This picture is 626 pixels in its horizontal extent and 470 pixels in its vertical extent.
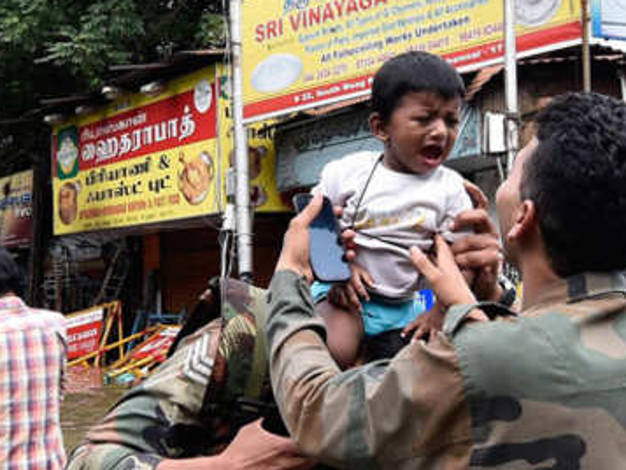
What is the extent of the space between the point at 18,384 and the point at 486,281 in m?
3.64

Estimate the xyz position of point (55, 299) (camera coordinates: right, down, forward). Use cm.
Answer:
(-520, 131, 1902)

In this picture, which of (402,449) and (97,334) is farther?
(97,334)

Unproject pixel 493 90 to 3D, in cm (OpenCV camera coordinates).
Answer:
(208, -166, 1040)

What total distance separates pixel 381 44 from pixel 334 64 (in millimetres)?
827

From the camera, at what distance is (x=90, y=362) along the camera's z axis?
15200mm

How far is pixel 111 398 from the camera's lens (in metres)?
11.8

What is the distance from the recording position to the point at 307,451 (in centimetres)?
148

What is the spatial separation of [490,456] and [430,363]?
0.17 meters

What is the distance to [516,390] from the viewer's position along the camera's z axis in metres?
1.39

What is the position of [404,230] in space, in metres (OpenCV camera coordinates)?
(0.21, -0.01, 2.08)

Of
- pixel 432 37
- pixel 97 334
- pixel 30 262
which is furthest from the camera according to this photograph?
pixel 30 262

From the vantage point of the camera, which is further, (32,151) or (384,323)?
(32,151)

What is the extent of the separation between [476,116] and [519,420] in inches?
371

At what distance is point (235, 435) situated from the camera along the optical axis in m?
1.76

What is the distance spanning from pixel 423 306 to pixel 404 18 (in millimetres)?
9164

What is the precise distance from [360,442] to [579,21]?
8.73 m

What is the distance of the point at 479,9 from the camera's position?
9.99m

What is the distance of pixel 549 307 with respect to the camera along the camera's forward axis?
1528 mm

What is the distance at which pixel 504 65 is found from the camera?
958 cm

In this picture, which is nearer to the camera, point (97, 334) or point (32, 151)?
point (97, 334)

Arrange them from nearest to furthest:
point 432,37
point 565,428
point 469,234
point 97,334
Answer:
point 565,428
point 469,234
point 432,37
point 97,334

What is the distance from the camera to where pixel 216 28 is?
1529cm
